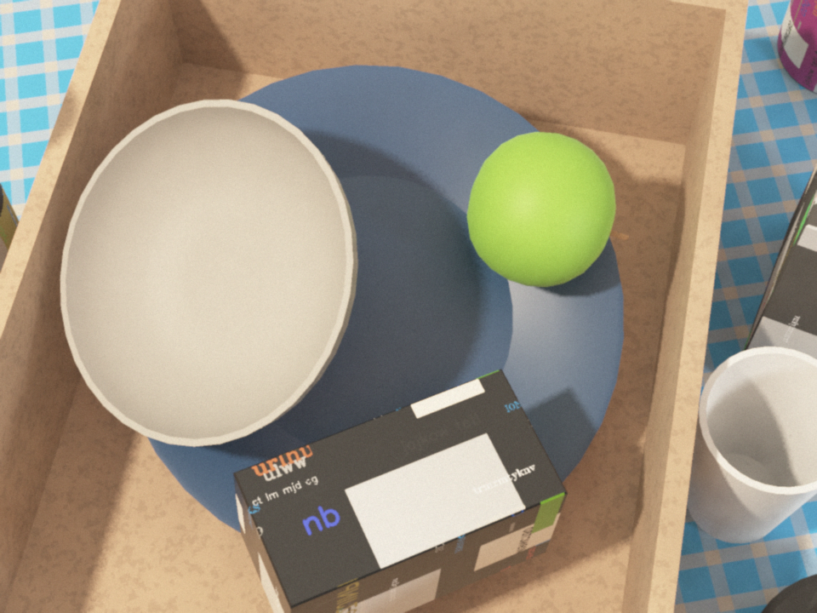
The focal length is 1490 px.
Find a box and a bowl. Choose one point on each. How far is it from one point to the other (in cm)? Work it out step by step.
Box: pixel (402, 505), depth ≈ 59.4 cm
Bowl: pixel (208, 272), depth ≈ 66.5 cm
Difference in the image plane ≈ 12.8 cm
Depth difference = 66.5 - 59.4 = 7.1 cm
Straight-line distance = √(difference in the image plane² + depth difference²) = √(12.8² + 7.1²) = 14.6 cm
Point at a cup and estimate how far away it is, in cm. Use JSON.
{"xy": [757, 441], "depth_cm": 70.7}
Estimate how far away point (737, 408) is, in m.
0.68
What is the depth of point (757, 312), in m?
0.75
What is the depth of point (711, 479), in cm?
64.3
